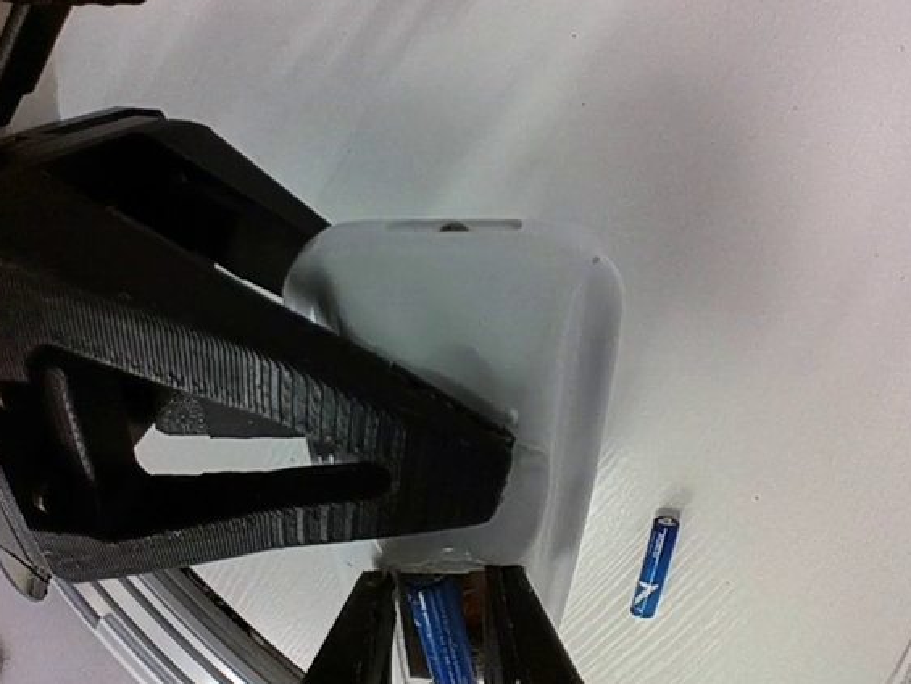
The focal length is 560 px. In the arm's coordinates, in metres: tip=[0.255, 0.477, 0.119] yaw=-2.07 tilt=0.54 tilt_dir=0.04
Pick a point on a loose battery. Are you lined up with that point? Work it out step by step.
Loose battery: at (653, 567)
Going straight down, the gripper lands at: (437, 593)
Error right in the image ≈ 0.050 m
Error up in the image ≈ -0.048 m (measured in the arm's xy plane; from this camera angle, the point appears above the landing spot)
Image right, in the arm's axes = (cos(yaw), sin(yaw)) = (cos(-2.07), sin(-2.07)) = (-0.479, -0.878)
Image up, in the arm's axes = (-sin(yaw), cos(yaw)) = (0.878, -0.479)
Move = error right × image right + error up × image up = 0.050 × (-0.479, -0.878) + (-0.048) × (0.878, -0.479) = (-0.066, -0.021) m
Goal = tip + move = (0.255, 0.477) + (-0.066, -0.021) = (0.189, 0.456) m
Length of the move = √((-0.066)² + (-0.021)²) = 0.069 m
Lined up (within 0.02 m)? 0.069 ≥ 0.02, so no
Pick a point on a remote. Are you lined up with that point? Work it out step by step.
Remote: at (478, 326)
Going straight down, the gripper lands at: (437, 593)
Error right in the image ≈ 0.011 m
Error up in the image ≈ 0.051 m
Image right, in the arm's axes = (cos(yaw), sin(yaw)) = (cos(-2.07), sin(-2.07)) = (-0.479, -0.878)
Image up, in the arm's axes = (-sin(yaw), cos(yaw)) = (0.878, -0.479)
Move = error right × image right + error up × image up = 0.011 × (-0.479, -0.878) + 0.051 × (0.878, -0.479) = (0.040, -0.034) m
Goal = tip + move = (0.255, 0.477) + (0.040, -0.034) = (0.295, 0.443) m
Length of the move = √(0.040² + (-0.034)²) = 0.052 m
Lined up (within 0.02 m)? 0.052 ≥ 0.02, so no
